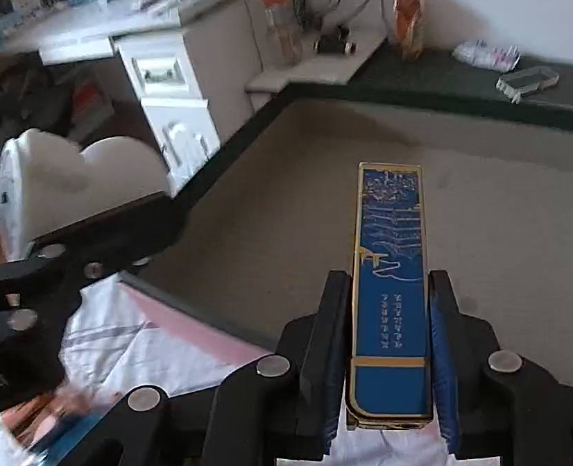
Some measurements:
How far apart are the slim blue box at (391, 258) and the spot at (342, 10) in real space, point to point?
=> 129.8 centimeters.
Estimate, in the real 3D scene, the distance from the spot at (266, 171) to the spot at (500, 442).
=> 30.1 centimeters.
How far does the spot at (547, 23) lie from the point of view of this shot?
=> 90.3 centimeters.
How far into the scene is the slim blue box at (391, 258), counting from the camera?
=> 10.7 centimeters.
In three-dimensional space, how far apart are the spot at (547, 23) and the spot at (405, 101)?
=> 95.9 centimeters.
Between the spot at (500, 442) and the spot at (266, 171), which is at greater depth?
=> The spot at (266, 171).
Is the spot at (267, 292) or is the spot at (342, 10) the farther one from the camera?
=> The spot at (342, 10).
